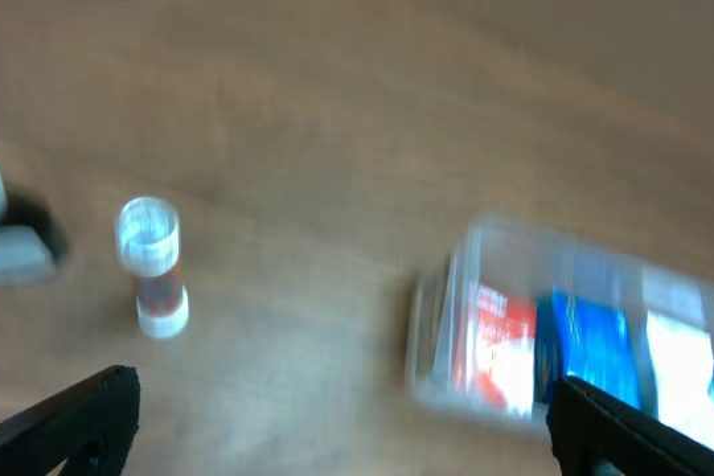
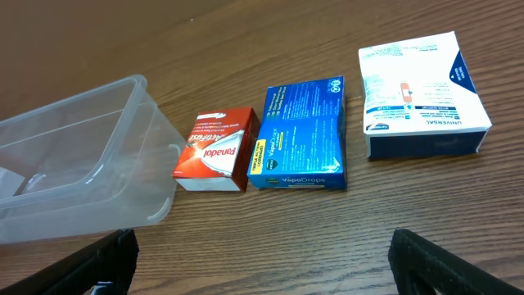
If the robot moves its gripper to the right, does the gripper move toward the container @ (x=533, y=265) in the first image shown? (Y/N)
Y

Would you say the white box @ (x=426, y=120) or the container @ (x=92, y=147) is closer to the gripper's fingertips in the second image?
the white box

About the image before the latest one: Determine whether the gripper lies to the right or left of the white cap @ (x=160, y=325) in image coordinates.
right

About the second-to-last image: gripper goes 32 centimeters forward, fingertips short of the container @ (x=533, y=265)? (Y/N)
N

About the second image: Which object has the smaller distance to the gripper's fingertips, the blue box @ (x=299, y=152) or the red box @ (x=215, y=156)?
the blue box

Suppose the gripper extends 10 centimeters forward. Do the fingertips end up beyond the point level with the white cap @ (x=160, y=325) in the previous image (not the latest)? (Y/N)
N

